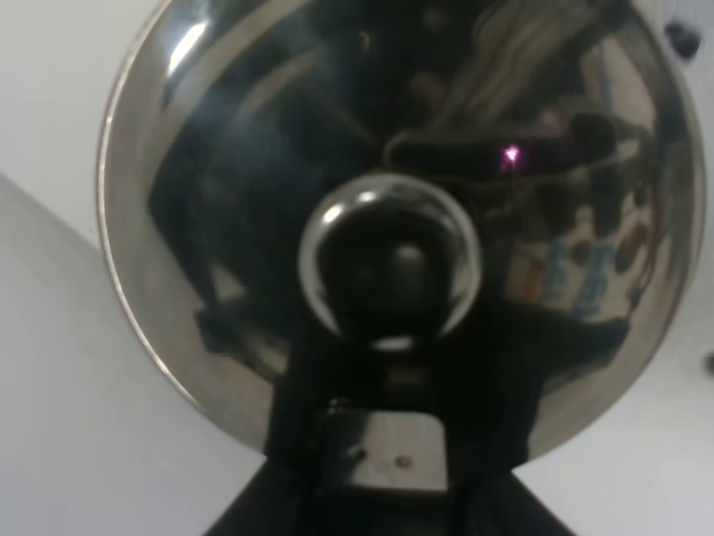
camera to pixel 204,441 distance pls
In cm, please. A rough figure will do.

The depth is 39 cm.

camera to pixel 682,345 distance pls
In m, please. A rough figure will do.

Its depth is about 0.24 m.

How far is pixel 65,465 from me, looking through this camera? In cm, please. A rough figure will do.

Pixel 65,465 sits about 36 cm away.

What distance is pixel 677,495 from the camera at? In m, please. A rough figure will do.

The depth is 0.29 m.

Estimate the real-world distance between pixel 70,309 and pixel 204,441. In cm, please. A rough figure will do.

My estimate is 11 cm.

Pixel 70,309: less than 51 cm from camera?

yes

